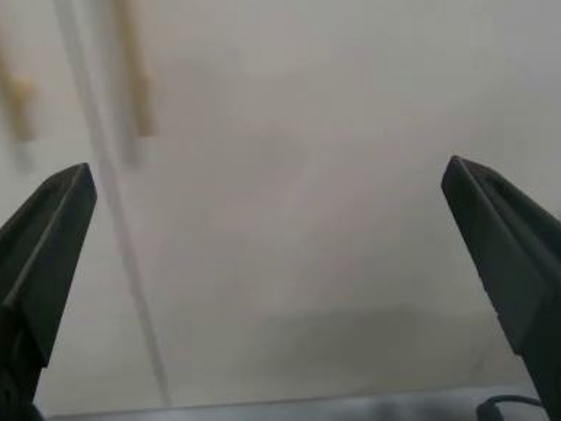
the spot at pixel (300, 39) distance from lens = 12 in.
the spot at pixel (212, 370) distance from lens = 23 in.
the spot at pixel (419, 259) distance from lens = 18 in.
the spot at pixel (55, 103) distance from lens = 12 in.
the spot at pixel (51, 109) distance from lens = 12 in.
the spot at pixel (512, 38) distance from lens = 13 in.
